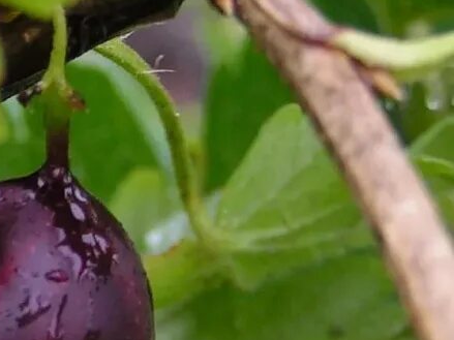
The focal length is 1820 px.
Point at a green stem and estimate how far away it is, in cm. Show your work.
Position in the image: (173, 137)
Endpoints: (119, 40), (216, 251)
Apparent size = sqrt((216 - 119)^2 + (251 - 40)^2) = 232 px
Physical size ≈ 1.3 cm
Distance = focal length * physical size / apparent size = 1820 * 1.3 / 232 = 10.2 cm
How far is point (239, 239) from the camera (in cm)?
11.5
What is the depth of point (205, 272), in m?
0.119
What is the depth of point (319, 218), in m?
0.113
